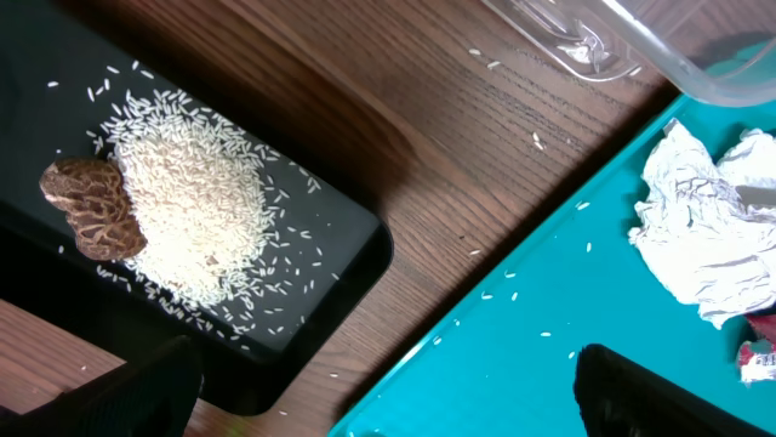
Q: To grab the black tray @ [52, 50], should the gripper move toward the left or right side of the image?
A: left
Q: Would shoving the black tray @ [52, 50] rightward bring it closer to the middle of the picture?
A: yes
